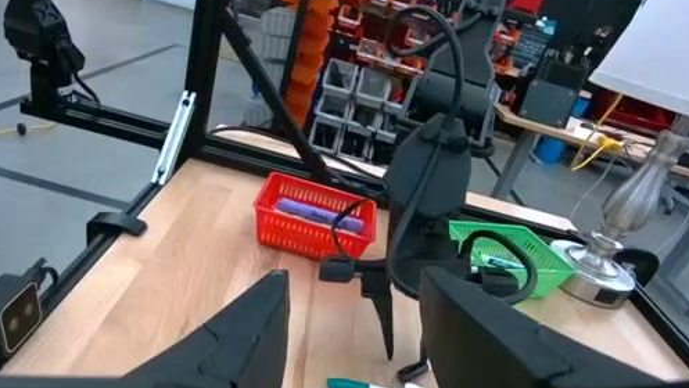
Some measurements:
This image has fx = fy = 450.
- Depth of pixel (311, 347) from the viewer? [centimeters] Roughly is fine.
- 43 cm
- Estimate how far from the lens pixel (505, 160) is. [centimeters] Roughly is fine.
- 364 cm
- Give me the direct distance from pixel (505, 160) to pixel (81, 334). [centimeters] Roughly is fine.
- 362 cm
- Quick one: depth of pixel (348, 342)? [centimeters] Roughly is fine.
- 45 cm
- Looking at this photo, would you say pixel (161, 221) is nearer to the camera than pixel (81, 334)? (Y/N)
- N
- Give me the range from the camera to pixel (668, 254). [centimeters] Roughly is fine.
- 290 cm
- Length of the straight line joining pixel (623, 112) and pixel (311, 347)? [centimeters] Roughly is fine.
- 382 cm
- Range to pixel (623, 112)? [centimeters] Roughly is fine.
- 353 cm
